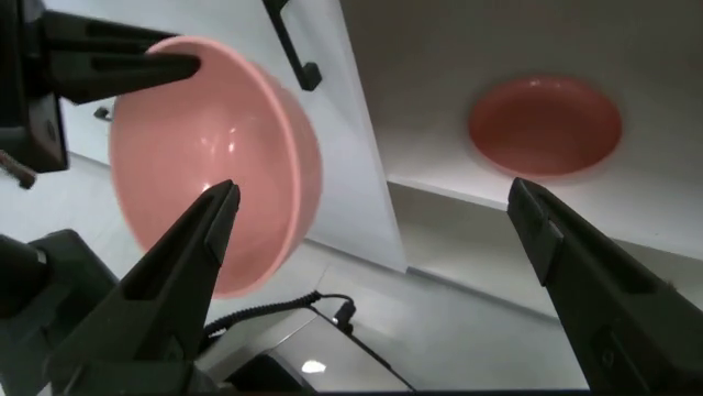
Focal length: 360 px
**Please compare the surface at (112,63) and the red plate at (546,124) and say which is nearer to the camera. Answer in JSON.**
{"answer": "surface at (112,63)"}

